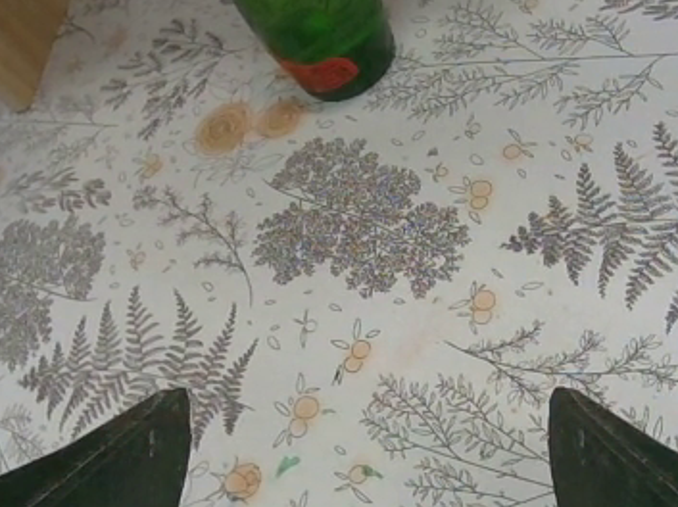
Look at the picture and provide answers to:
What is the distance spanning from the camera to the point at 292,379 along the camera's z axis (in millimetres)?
355

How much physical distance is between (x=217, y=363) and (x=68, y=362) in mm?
103

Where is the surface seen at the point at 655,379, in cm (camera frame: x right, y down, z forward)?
(12.2, 4.8, 28.2)

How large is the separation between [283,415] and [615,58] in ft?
0.766

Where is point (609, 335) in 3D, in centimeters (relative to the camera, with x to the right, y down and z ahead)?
(11.0, 3.3, 29.9)

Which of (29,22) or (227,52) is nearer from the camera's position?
(227,52)

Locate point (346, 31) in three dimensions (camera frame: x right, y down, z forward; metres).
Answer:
(0.004, -0.112, 0.394)

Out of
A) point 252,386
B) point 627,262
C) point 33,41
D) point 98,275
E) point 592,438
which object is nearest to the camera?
point 592,438

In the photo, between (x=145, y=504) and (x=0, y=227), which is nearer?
(x=145, y=504)

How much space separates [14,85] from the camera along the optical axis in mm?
566

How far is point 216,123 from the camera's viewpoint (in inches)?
18.56

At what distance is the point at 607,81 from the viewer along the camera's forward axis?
361 millimetres

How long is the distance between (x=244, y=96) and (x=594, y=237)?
0.241 meters

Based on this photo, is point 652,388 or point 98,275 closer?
point 652,388

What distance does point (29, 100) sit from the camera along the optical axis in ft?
1.891

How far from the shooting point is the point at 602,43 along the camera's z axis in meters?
0.374

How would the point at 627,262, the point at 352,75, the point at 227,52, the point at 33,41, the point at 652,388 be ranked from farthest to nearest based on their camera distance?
the point at 33,41, the point at 227,52, the point at 352,75, the point at 627,262, the point at 652,388

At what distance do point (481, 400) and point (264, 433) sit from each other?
10.4cm

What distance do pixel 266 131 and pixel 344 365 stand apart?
16.6 cm

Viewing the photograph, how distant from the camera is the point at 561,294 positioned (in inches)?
12.47

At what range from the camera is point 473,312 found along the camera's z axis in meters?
0.331

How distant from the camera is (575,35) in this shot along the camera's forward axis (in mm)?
383

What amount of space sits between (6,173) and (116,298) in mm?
176
